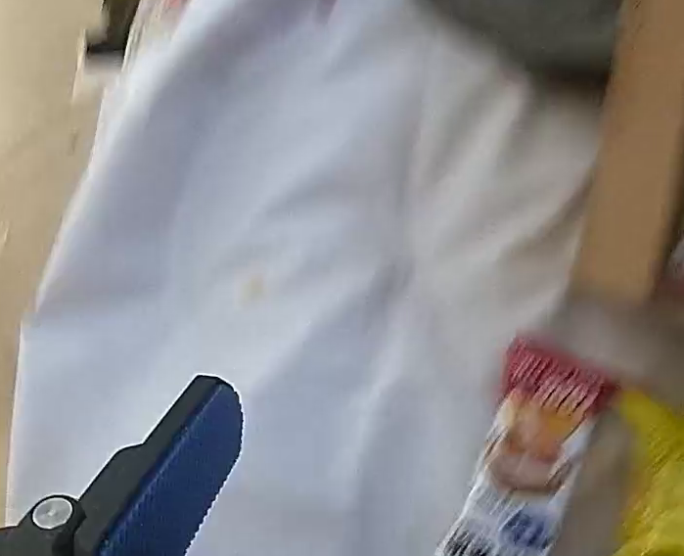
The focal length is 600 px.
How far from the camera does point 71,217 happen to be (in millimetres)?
262

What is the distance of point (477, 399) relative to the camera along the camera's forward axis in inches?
8.99

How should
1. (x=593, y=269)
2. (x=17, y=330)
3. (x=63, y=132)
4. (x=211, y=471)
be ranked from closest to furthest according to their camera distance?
(x=211, y=471) → (x=593, y=269) → (x=17, y=330) → (x=63, y=132)

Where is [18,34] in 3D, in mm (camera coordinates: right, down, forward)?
(-675, -443, 1010)

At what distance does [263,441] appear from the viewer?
22.5 cm

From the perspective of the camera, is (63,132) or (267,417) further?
(63,132)

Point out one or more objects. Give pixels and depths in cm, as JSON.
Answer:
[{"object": "yellow bag", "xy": [679, 536], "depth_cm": 16.0}]

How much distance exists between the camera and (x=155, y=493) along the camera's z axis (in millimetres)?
86

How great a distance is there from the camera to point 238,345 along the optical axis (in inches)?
9.67

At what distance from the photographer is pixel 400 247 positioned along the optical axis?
0.848 ft

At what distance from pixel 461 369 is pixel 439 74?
14.6 centimetres

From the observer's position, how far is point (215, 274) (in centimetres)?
26.4

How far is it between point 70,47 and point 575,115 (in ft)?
3.253

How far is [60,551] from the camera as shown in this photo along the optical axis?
71 mm

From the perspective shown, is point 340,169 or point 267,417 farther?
point 340,169

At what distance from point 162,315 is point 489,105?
7.17 inches

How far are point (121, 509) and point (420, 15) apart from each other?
28.9cm

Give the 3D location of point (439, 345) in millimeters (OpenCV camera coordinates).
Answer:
(39, 27, 239)
